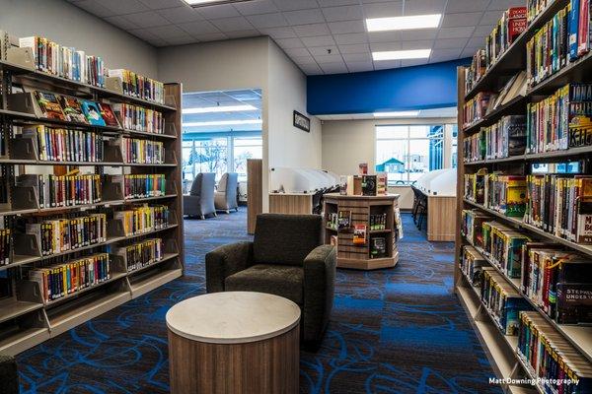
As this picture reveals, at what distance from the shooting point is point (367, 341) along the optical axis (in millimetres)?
2855

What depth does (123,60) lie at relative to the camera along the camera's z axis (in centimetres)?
602

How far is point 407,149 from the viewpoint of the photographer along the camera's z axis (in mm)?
11828

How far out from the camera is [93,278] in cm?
337

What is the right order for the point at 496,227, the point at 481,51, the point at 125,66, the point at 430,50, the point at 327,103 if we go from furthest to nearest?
the point at 327,103 → the point at 430,50 → the point at 125,66 → the point at 481,51 → the point at 496,227

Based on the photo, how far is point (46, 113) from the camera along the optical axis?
2.88 metres

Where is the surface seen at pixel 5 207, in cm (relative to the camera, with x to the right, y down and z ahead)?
(-197, 7, 272)

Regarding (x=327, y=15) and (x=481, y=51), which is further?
(x=327, y=15)

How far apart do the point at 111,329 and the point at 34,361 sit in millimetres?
577

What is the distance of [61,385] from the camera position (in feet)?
7.43

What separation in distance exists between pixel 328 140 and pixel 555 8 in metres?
10.2

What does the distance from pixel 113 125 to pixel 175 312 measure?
2189mm

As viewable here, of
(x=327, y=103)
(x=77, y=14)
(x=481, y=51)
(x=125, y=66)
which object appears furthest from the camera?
(x=327, y=103)

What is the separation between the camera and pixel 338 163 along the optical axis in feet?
38.6

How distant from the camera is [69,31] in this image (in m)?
4.93

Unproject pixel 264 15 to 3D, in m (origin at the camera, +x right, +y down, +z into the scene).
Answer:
(-0.43, -2.53, 5.57)

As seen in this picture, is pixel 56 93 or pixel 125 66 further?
pixel 125 66

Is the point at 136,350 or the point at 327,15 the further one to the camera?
the point at 327,15

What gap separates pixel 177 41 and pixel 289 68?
7.01 ft

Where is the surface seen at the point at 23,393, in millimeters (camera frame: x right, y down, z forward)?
(-1479, 1067, 2178)

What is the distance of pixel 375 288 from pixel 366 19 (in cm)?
387

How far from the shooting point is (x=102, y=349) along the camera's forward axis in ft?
8.93

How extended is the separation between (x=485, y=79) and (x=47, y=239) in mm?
3368
